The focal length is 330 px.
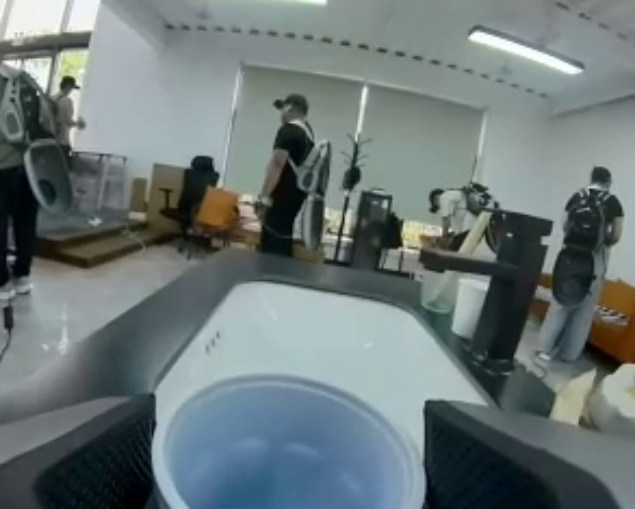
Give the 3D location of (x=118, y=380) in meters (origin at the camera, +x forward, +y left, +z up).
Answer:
(0.224, 0.157, -0.102)

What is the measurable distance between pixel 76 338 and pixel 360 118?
403.8 cm

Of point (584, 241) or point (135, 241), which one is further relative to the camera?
point (135, 241)

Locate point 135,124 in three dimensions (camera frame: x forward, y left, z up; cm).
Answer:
(398.0, 254.3, 184.0)

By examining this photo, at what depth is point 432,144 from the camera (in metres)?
4.301

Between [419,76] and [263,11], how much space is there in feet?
7.094

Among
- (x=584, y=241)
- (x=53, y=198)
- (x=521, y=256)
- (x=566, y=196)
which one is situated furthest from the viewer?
(x=566, y=196)

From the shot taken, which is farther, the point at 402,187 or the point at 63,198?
the point at 402,187

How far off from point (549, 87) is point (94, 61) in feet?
20.895

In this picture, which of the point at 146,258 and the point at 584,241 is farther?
the point at 146,258

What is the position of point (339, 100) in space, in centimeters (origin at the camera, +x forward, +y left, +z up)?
(413.4, -31.7, 206.0)

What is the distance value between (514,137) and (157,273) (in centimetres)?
481.2

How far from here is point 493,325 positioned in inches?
14.13

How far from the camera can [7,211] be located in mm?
1487

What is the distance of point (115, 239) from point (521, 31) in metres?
4.676

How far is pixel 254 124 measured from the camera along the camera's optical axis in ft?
13.620

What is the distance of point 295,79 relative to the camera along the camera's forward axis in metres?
4.040

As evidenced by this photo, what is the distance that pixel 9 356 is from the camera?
116.9 cm

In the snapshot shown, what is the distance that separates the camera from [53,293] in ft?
6.144

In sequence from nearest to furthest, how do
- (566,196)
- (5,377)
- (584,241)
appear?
(5,377) → (584,241) → (566,196)

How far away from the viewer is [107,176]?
362.3 cm

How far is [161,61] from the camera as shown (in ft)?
12.463

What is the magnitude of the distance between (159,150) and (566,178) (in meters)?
5.479
